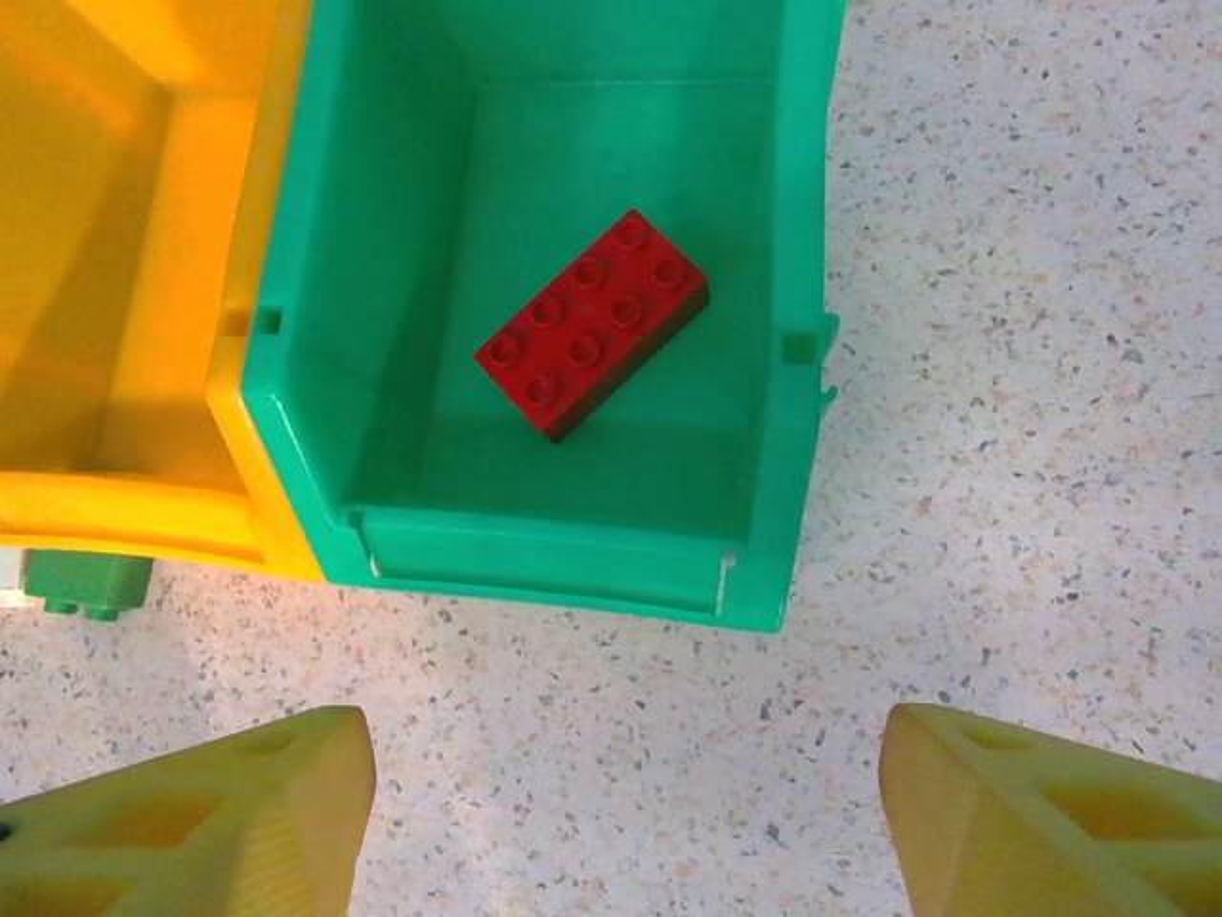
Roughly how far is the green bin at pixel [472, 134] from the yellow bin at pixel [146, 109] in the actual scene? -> 12.5 cm
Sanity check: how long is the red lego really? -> 6.3 cm
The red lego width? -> 3.4 cm
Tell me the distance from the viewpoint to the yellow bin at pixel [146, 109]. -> 26.7 cm
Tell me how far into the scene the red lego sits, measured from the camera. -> 20.9 cm
